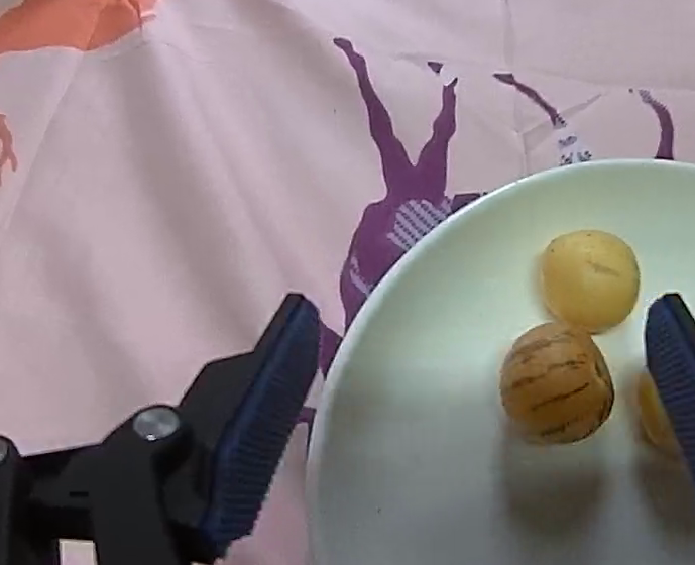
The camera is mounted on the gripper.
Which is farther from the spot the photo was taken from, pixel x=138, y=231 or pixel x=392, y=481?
Pixel x=138, y=231.
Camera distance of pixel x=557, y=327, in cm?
20 cm.
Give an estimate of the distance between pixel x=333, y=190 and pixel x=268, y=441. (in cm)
18 cm.
